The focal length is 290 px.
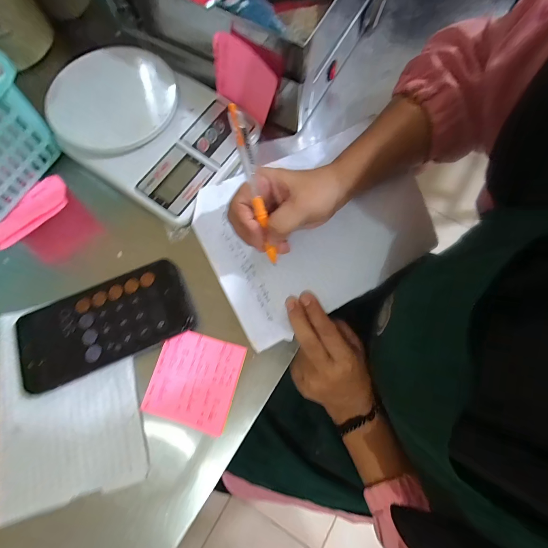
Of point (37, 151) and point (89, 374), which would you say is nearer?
point (89, 374)

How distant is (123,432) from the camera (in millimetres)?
257

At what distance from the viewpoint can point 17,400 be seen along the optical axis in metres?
0.256

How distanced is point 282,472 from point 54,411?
292 millimetres

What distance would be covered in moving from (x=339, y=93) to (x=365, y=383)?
33.8 centimetres

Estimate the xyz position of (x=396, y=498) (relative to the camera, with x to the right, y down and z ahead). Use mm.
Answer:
(113, 206, 264)

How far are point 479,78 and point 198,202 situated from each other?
276 millimetres

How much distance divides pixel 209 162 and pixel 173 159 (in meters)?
0.038

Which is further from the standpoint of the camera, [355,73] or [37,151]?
[355,73]

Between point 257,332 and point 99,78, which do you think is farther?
point 99,78

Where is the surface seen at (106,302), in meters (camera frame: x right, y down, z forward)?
(-0.163, 0.028, 0.278)

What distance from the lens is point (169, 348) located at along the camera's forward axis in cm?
27.2

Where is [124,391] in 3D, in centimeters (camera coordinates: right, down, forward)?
(-13.9, 10.9, 26.5)

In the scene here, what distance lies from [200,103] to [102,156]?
0.120 m

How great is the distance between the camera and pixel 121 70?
319 millimetres

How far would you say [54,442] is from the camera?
24.8 centimetres

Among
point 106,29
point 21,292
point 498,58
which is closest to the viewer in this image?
point 498,58

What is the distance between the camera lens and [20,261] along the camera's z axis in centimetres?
31.7

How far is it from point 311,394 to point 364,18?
17.43 inches

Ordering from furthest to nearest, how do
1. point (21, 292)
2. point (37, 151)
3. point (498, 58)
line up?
point (21, 292) > point (37, 151) > point (498, 58)

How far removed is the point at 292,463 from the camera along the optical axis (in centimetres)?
39.2

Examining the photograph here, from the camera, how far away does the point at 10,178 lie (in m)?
0.289

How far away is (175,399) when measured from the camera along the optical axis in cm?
25.6
